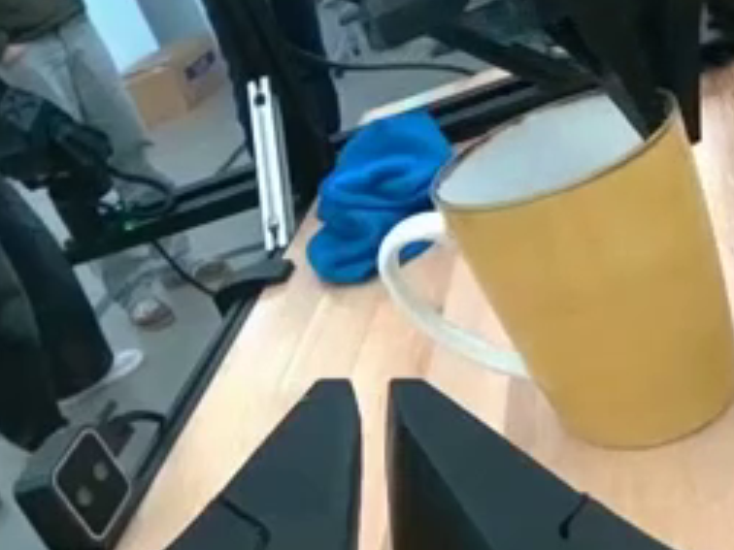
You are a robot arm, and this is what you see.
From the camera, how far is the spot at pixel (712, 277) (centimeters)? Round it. approximately 35 centimeters
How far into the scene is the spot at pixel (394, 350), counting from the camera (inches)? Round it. approximately 20 inches
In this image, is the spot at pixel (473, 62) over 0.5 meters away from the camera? yes
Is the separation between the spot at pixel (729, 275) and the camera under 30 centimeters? no
